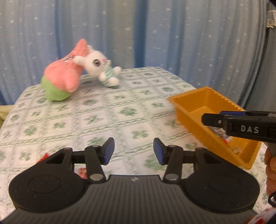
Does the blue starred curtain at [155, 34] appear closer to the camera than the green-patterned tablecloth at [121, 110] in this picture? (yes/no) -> no
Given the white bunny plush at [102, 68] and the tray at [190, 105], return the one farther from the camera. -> the white bunny plush
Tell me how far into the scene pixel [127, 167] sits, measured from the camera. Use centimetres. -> approximately 23.1 cm
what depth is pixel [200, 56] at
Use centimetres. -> approximately 74.6 cm
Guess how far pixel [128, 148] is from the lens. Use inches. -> approximately 10.5 in
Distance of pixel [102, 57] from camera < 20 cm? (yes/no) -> no
